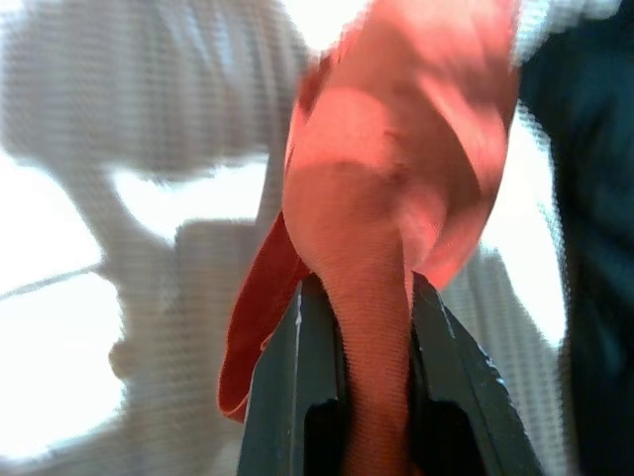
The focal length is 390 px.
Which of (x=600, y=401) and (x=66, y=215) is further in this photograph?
(x=600, y=401)

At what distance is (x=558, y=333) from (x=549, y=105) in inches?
5.29

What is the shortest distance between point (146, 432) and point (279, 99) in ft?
0.483

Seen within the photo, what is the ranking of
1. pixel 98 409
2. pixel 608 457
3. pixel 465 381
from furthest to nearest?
pixel 608 457, pixel 98 409, pixel 465 381

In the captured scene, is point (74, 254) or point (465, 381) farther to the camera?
point (74, 254)

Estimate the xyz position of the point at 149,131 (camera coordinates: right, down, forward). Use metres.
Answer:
(-0.067, -0.045, 0.157)

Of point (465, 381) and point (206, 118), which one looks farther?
point (206, 118)

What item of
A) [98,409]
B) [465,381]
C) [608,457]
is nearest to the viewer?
[465,381]

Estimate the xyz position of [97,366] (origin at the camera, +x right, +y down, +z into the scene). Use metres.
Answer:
(-0.079, 0.045, 0.140)

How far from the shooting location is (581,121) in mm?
216

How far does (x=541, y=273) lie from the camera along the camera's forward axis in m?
0.232

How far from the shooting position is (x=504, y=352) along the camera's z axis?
0.691 ft

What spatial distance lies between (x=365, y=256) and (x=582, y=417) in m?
0.212

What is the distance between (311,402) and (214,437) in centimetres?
10.1

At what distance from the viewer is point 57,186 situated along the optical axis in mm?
144

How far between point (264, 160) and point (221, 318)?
0.232 feet

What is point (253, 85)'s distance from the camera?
173mm

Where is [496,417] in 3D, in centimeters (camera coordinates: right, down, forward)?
(3.1, 3.0, 6.6)

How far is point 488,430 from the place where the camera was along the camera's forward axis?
6.3 cm

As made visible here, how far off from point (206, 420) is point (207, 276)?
2.21 inches

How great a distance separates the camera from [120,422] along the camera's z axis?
0.140 m

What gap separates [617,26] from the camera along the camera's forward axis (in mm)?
211

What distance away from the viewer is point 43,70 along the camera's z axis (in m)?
0.145
